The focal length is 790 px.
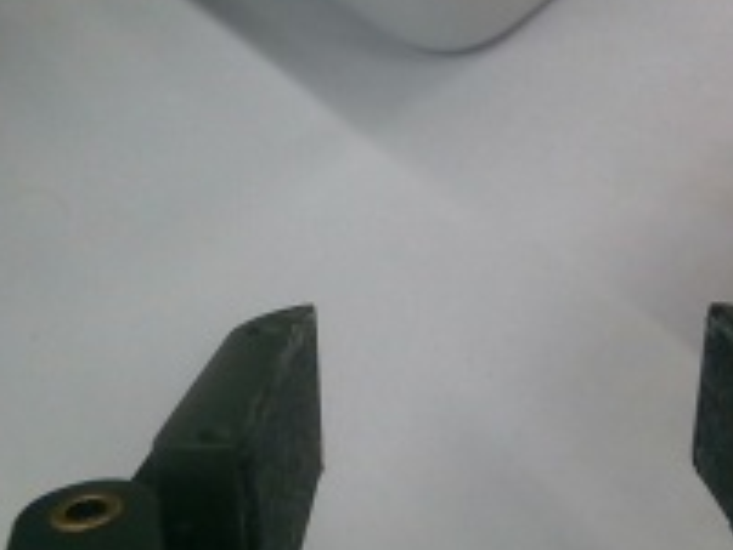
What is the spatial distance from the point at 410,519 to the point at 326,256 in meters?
0.08

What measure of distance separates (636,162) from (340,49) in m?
0.11

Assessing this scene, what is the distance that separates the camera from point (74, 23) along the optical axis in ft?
1.06

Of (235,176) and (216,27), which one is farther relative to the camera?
(216,27)

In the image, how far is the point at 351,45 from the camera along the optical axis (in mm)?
272

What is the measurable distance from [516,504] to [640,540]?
0.03 meters

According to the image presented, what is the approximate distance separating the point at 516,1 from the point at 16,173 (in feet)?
0.58

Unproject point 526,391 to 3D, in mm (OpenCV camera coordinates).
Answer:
(40, 29, 191)

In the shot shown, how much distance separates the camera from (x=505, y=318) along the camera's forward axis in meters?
0.20

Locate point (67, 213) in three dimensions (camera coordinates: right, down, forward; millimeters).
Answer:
(-96, -20, 270)

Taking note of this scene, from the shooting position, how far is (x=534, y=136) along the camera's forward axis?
23.0 centimetres

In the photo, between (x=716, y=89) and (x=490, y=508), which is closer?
(x=490, y=508)

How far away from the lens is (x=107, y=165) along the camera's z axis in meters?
0.28

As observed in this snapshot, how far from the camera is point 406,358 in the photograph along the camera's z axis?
206 mm

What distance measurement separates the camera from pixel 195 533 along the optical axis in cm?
7.2

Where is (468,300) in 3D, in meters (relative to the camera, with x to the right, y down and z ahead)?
(0.028, 0.007, 0.210)

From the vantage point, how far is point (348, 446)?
0.20 metres

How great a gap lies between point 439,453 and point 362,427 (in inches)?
0.85

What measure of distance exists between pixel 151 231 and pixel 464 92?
0.11m

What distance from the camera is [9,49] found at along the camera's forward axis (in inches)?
12.84

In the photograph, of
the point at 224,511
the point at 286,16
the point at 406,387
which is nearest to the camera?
the point at 224,511

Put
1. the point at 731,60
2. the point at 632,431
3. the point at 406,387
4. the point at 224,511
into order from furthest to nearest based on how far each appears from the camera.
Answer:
the point at 731,60 > the point at 406,387 > the point at 632,431 > the point at 224,511
